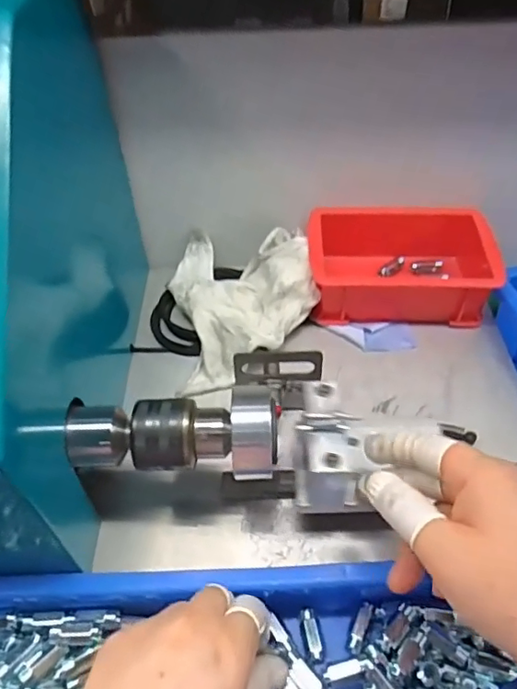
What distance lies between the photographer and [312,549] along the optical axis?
339 millimetres

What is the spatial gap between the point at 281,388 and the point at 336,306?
0.10 meters

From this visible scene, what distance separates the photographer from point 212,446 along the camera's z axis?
0.31 meters

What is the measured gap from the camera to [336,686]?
30.6 cm

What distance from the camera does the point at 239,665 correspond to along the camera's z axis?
24.4 cm

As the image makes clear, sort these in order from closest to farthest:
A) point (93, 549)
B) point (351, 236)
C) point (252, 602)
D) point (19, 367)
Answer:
point (252, 602)
point (93, 549)
point (19, 367)
point (351, 236)

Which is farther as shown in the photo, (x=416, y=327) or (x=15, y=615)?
(x=416, y=327)

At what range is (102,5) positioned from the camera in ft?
6.40

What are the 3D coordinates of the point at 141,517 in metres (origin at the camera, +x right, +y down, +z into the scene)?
(-0.078, 0.116, 0.367)

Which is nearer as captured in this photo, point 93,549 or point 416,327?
point 93,549

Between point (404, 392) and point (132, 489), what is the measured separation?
210 millimetres

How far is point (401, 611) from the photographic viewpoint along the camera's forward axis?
0.32 meters

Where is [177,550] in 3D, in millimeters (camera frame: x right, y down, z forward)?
(-51, 129, 343)

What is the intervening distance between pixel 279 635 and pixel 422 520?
0.13 meters

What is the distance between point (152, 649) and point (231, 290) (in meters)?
0.29

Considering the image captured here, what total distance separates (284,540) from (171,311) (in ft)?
0.75

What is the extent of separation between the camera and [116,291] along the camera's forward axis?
0.49 metres

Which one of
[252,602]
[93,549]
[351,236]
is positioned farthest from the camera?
[351,236]

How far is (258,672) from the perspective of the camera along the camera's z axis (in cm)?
28.4

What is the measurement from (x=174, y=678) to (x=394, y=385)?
0.26m

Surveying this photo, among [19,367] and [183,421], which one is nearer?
[183,421]

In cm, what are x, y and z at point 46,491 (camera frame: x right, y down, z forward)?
(-12.4, 8.6, 32.1)

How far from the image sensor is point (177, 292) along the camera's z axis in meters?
0.48
